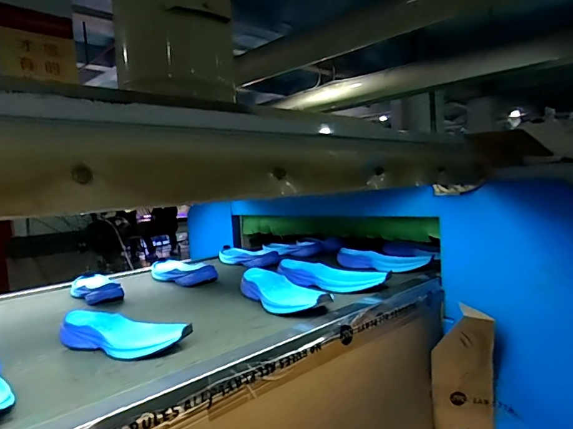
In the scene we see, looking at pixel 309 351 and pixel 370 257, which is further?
pixel 370 257

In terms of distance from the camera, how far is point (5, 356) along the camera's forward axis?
64.3cm

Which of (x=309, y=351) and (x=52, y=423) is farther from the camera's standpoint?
(x=309, y=351)

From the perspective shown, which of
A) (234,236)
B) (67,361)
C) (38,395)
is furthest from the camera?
(234,236)

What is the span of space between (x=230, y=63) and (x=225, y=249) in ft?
2.253

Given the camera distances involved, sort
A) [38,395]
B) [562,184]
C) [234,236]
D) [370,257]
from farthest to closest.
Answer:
[234,236]
[370,257]
[562,184]
[38,395]

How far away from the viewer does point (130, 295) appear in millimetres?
1010

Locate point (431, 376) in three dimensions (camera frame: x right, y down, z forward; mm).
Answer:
(323, 361, 930)

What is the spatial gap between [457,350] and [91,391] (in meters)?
0.727

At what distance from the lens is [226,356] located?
592 mm

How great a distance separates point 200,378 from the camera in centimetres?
52.7

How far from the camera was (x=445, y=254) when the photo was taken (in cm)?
100.4

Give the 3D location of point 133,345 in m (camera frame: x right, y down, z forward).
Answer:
(-0.229, 0.197, 0.627)

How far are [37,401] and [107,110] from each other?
0.371 meters

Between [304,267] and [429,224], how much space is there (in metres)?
0.330

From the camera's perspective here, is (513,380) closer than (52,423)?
No

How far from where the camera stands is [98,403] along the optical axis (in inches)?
19.17

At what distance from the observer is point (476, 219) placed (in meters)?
0.952

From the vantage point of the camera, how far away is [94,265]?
203.6 cm

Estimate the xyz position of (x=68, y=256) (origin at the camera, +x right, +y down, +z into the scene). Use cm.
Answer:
(-105.8, 20.5, 203.1)

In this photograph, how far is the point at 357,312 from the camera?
2.490 ft

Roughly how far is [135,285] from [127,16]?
2.110 ft

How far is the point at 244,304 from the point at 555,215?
0.643m
